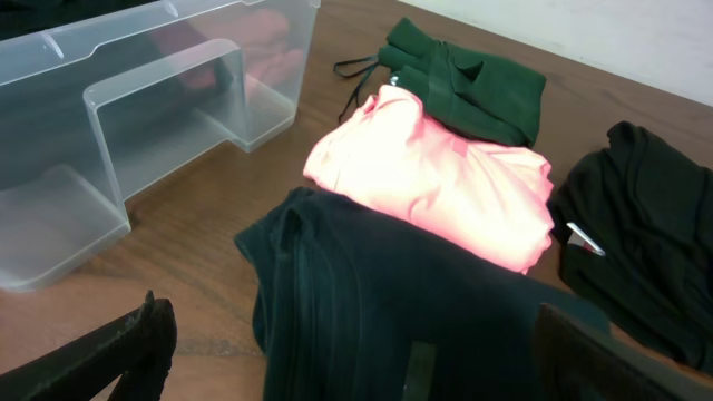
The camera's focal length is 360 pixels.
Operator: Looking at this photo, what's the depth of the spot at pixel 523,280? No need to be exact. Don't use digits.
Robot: Twenty-one centimetres
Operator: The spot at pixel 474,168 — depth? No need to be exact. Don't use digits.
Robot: Twenty-seven centimetres
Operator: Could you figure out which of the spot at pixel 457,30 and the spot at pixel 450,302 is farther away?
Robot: The spot at pixel 457,30
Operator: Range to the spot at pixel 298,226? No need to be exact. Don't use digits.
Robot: Twenty-one centimetres
